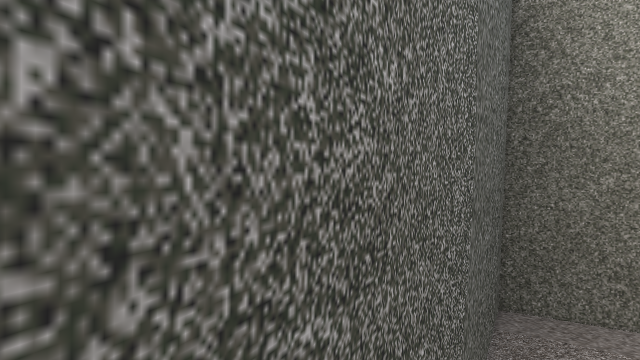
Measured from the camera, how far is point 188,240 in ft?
0.800

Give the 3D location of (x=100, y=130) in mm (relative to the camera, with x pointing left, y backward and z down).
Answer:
(98, -191, -22)

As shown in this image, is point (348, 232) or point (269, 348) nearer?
point (269, 348)

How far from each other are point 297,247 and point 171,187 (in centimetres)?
15.2

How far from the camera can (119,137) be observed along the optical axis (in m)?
0.200

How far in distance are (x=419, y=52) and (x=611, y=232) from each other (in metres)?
2.744

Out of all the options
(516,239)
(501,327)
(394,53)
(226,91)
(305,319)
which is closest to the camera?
(226,91)

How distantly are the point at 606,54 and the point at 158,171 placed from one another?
10.804 feet

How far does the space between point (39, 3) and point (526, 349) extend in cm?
277.7

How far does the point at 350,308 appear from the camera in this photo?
47.4 centimetres

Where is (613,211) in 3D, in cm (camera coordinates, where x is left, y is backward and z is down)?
(-189.6, -275.8, 20.4)

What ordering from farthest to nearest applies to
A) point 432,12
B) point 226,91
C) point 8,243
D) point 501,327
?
1. point 501,327
2. point 432,12
3. point 226,91
4. point 8,243

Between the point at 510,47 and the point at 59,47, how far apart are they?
3.305 meters

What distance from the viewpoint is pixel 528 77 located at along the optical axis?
2.963 metres

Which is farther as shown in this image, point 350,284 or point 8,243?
point 350,284

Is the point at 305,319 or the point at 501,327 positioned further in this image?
the point at 501,327

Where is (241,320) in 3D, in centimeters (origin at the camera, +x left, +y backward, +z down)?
(5.4, -29.3, 9.6)

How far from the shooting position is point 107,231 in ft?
0.645

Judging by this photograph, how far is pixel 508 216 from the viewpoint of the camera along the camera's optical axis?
3.035 metres

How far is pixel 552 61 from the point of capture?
289.7 centimetres

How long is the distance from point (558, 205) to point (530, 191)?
7.64 inches

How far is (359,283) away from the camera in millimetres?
497

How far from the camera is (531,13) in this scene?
294.8 centimetres
